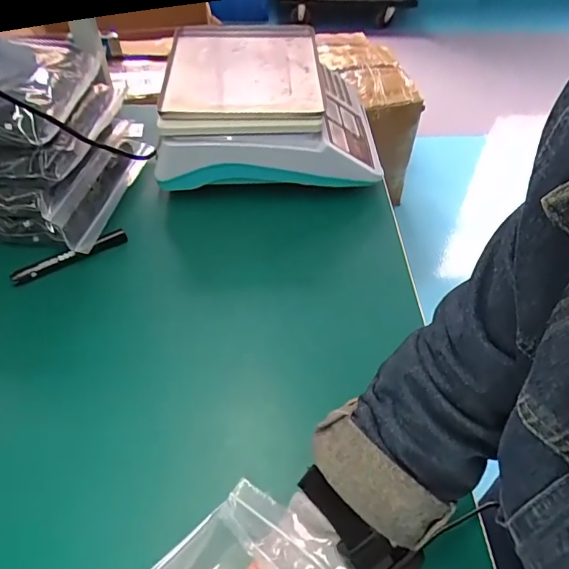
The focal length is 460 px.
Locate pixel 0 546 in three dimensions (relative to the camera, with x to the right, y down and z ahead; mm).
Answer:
(-333, 307, 539)

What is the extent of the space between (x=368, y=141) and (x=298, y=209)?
6.76 inches

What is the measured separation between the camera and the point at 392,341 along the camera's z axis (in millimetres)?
751

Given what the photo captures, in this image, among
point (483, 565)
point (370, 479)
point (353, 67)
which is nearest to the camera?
point (370, 479)

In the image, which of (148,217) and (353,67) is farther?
(353,67)

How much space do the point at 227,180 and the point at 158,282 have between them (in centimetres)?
17.7

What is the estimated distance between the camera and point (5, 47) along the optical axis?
58.8cm

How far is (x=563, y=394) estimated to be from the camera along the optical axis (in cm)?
21.0

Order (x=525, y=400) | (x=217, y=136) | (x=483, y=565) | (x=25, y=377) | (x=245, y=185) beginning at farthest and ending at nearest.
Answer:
(x=245, y=185) → (x=217, y=136) → (x=25, y=377) → (x=483, y=565) → (x=525, y=400)

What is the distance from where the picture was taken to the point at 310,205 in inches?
25.75

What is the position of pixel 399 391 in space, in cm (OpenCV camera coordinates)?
(8.3, 7.7, 33.2)

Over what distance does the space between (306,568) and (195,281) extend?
1.271 feet

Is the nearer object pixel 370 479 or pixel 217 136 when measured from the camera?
pixel 370 479

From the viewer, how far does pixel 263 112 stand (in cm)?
58.4

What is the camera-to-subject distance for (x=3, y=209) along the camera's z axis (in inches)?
22.77

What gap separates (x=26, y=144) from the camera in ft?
1.714

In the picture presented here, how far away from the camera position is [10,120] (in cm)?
52.3

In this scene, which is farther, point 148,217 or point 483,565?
point 148,217

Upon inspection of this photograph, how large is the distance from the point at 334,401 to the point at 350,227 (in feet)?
0.911

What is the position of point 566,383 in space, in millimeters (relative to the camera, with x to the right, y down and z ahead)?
(127, 45, 207)

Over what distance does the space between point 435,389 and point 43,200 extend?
1.624ft

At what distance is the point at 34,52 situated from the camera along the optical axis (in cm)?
63.0

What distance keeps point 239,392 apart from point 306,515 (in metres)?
0.370
